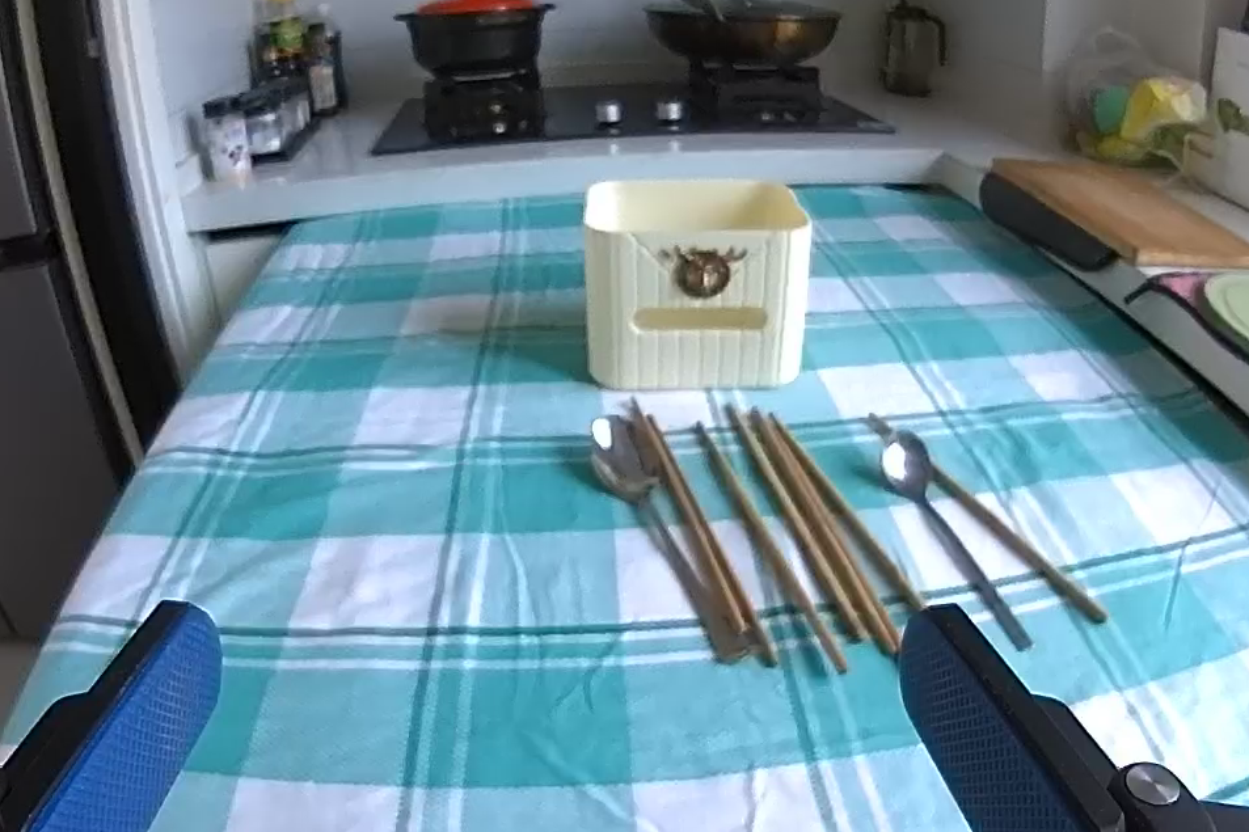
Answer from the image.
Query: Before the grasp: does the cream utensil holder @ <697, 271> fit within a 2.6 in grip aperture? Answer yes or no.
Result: no
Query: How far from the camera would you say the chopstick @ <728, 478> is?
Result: 19.5 in
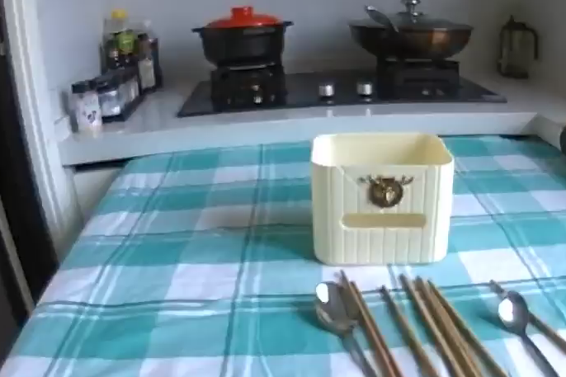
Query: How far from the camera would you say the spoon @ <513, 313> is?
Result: 18.7 in
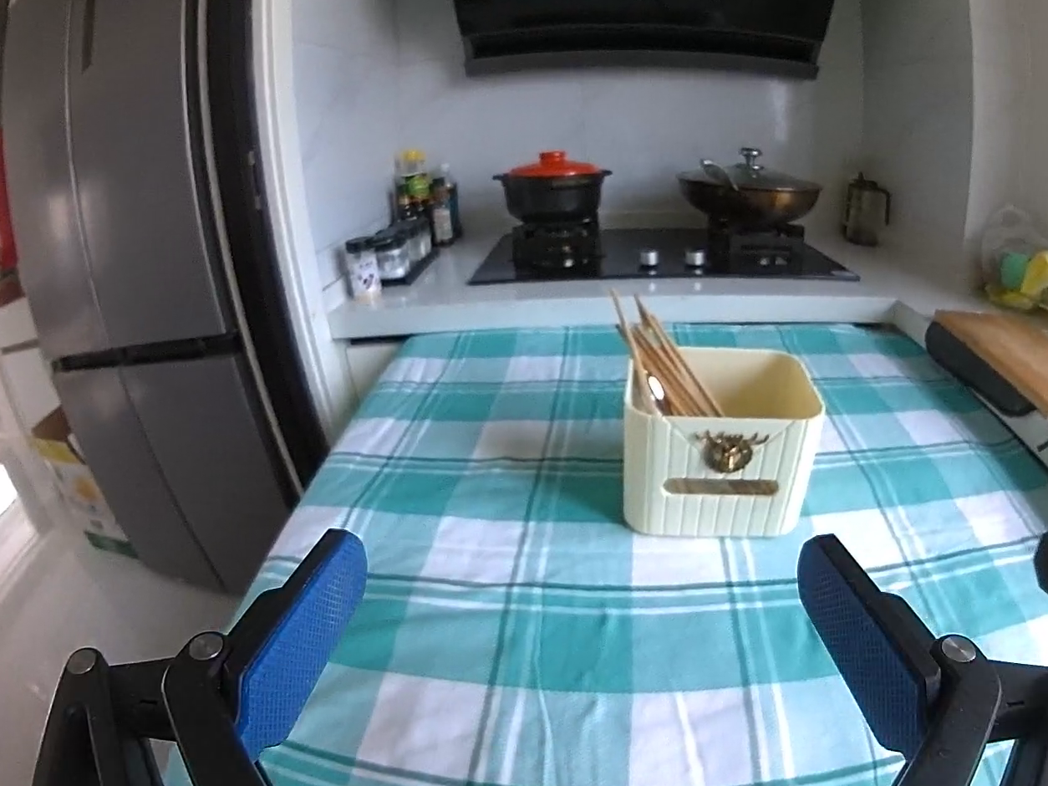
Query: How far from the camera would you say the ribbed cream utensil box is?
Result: 15.6 in
